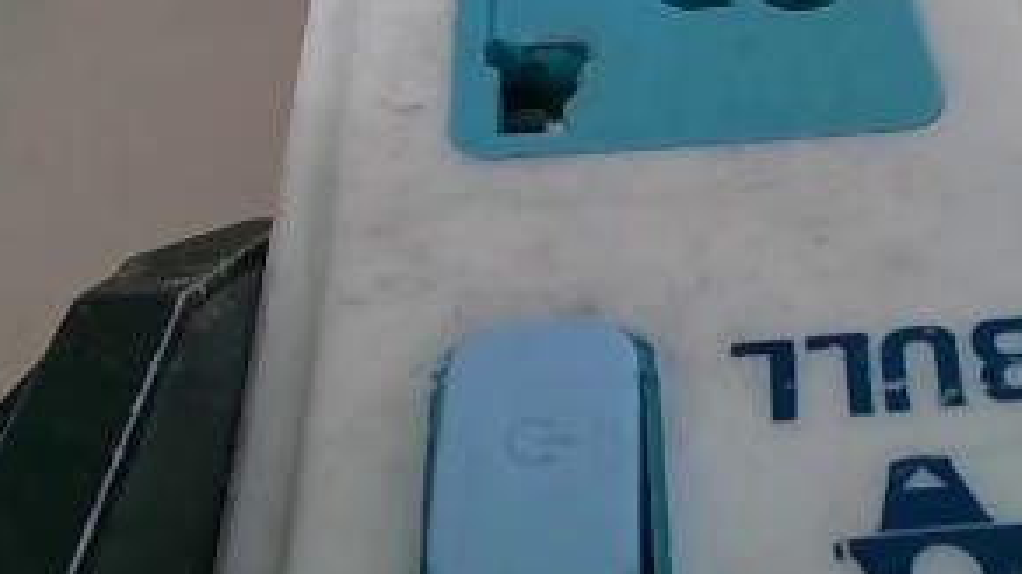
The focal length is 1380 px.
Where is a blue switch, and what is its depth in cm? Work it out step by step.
Position in the image: (540, 488)
Endpoints: (425, 495), (666, 495)
Span in pixels = 666 - 425 = 241 px
Real span ≈ 1.2 cm
Depth = focal length * real span / span in pixels = 1380 * 1.2 / 241 = 6.9 cm
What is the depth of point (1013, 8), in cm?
9.5
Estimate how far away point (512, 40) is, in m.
0.10
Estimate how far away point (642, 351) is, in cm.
7.6
